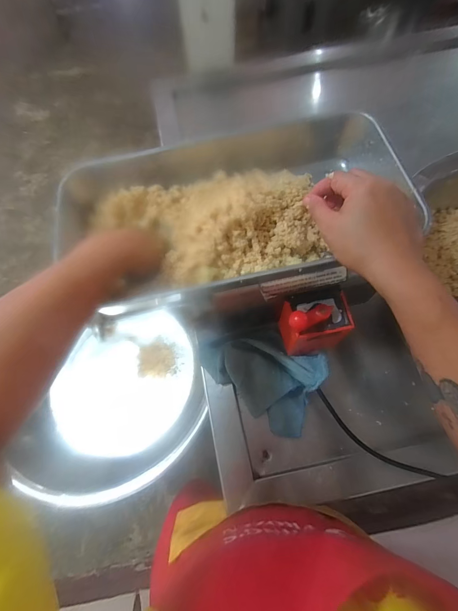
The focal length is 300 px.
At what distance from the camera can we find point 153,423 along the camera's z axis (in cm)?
97.4

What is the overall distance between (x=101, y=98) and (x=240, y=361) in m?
2.432

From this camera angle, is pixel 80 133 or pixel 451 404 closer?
pixel 451 404

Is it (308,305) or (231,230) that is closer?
(231,230)

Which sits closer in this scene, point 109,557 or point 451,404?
point 451,404

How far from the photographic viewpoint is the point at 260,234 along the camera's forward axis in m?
0.352

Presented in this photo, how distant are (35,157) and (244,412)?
2.070 metres

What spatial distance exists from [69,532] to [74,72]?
2770mm

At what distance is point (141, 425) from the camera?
37.99 inches

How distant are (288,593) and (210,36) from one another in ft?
7.049

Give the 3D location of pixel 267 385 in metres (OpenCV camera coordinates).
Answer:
(0.064, 0.134, 0.500)

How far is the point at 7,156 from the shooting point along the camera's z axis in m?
1.690

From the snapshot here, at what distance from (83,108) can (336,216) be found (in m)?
2.488

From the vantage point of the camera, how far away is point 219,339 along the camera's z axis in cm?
49.5

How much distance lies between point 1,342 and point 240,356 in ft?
1.156

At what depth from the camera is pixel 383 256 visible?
0.256 metres

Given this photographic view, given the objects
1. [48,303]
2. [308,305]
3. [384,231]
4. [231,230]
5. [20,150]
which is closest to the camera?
[48,303]

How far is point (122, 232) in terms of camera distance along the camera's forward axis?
31.3 centimetres

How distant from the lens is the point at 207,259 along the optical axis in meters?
0.324

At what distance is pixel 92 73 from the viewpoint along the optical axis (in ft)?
6.940

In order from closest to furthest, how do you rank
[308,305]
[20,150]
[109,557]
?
[308,305] < [109,557] < [20,150]

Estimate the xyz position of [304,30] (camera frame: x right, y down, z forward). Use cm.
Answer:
(38.9, -140.6, 149.0)

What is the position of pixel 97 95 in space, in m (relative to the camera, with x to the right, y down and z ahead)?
(-0.950, -1.518, 2.091)
